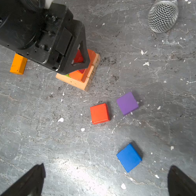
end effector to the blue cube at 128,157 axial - 81 millimeters
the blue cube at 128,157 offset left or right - right: 38 millimeters
